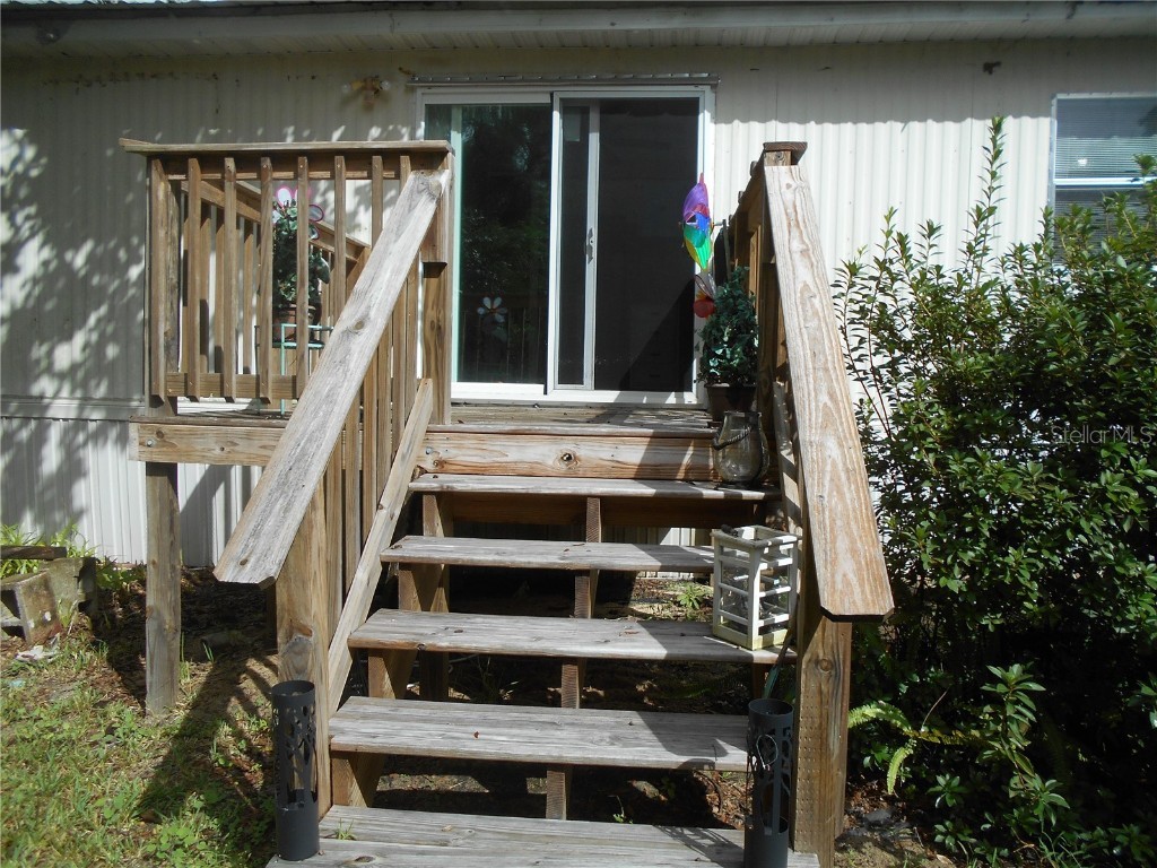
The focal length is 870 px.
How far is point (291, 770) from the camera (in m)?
1.958
